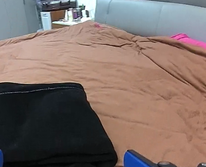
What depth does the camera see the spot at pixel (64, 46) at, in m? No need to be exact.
1.26 m

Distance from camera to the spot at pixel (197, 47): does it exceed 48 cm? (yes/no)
yes

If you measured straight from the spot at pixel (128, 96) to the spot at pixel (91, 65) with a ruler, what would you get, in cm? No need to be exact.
33 cm

